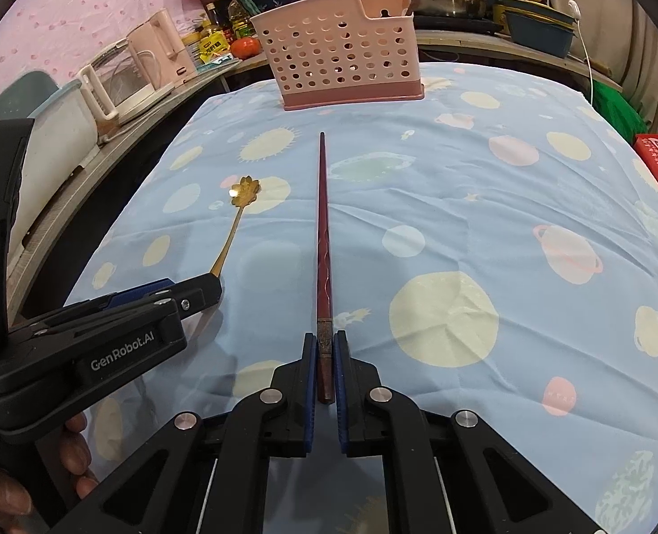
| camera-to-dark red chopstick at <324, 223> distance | 17.5 centimetres |
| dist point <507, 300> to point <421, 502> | 11.2 centimetres |
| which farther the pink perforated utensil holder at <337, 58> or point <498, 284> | the pink perforated utensil holder at <337, 58> |
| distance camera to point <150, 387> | 13.4 centimetres |
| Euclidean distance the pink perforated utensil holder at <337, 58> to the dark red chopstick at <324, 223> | 23.2 centimetres |
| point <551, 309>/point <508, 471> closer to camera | point <508, 471> |
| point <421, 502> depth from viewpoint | 3.7 centimetres |
